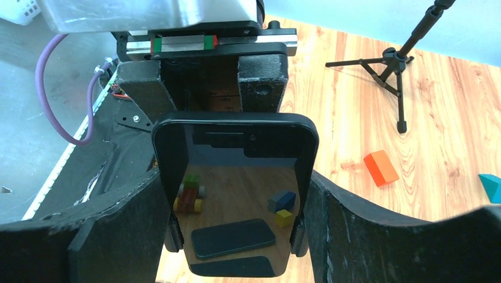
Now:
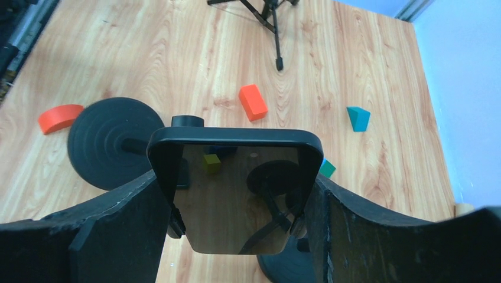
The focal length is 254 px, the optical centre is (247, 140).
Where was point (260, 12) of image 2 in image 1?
[379, 73]
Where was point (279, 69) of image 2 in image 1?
[401, 131]
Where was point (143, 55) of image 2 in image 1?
hidden
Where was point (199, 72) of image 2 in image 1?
[325, 134]
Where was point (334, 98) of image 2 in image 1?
[462, 163]
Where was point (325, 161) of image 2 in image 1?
hidden
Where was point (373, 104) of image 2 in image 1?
out of view
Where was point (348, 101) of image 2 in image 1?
[480, 168]
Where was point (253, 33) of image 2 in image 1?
[370, 94]
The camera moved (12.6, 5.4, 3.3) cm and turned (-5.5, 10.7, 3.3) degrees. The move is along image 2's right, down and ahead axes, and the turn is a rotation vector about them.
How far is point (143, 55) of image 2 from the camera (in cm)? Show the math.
In image 1: hidden, so can't triangulate
Depth by eye ≈ 40.1 cm
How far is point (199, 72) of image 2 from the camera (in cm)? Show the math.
In image 1: (325, 134)
Lens distortion: small
Without the rotation = (325, 134) rotated by (5.5, -10.7, -3.3) degrees = (275, 107)
Disparity in x = 275 − 199 = 76 px
Pixels from centre = 275 − 247 = 28 px
Depth = (focal length × move right − pixels from centre × move ahead) / disparity = (254 × 12.6 − 28 × 3.3) / 76 = (3200.4 − 92.4) / 76 = 3108 / 76 = 40.9 cm
